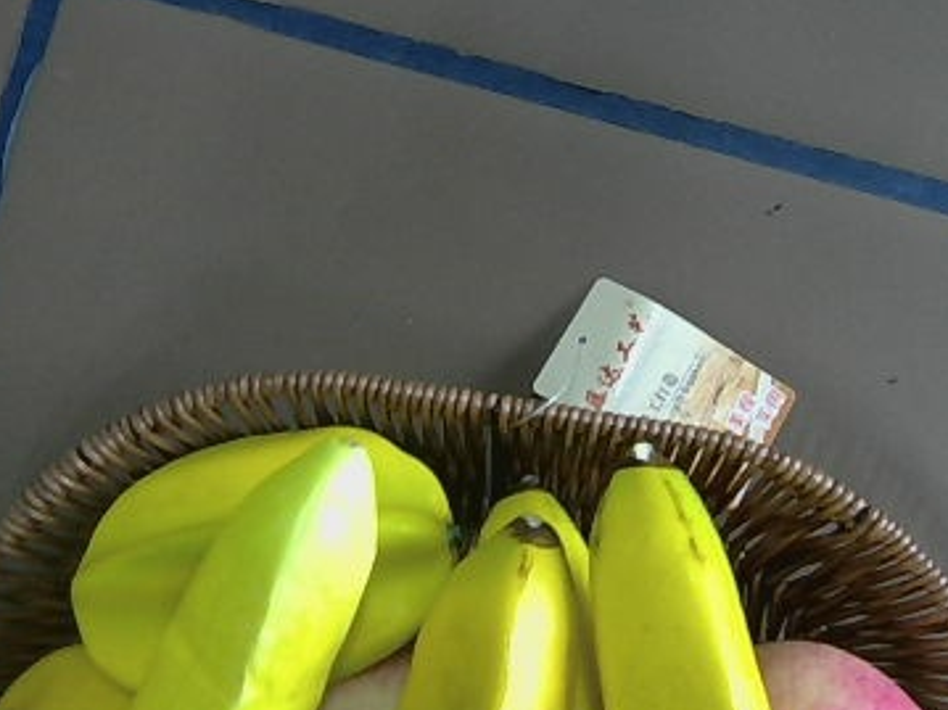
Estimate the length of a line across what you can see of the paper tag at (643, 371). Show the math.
Actual size ≈ 7.1 cm
Endpoints: (566, 333), (771, 435)
Apparent size = sqrt((771 - 566)^2 + (435 - 333)^2) = 229 px
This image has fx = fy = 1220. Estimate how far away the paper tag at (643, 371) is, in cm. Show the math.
Distance = focal length * actual size / apparent size = 1220 * 7.1 / 229 = 37.8 cm
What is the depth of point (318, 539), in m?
0.281
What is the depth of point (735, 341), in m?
0.382
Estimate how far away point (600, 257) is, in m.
0.385
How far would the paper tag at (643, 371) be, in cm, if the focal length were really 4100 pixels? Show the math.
Distance = focal length * actual size / apparent size = 4100 * 7.1 / 229 = 127.1 cm
